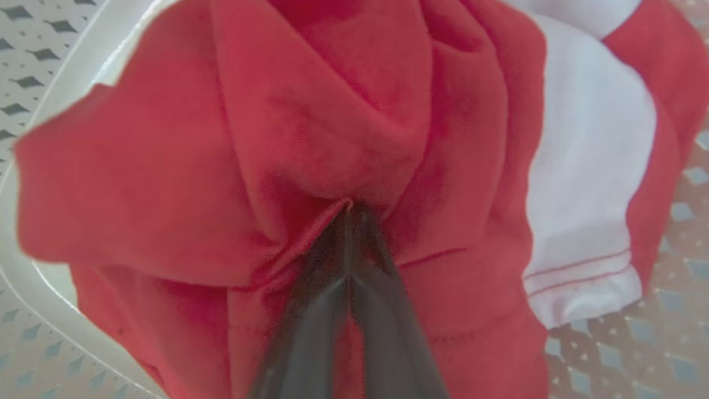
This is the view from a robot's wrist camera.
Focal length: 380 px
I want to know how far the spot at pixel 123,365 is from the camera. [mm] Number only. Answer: 191
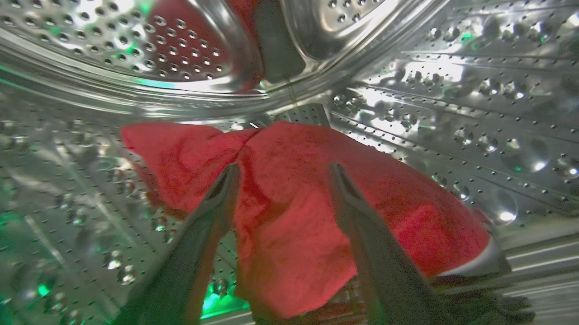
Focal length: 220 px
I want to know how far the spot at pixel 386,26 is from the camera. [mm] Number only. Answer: 259
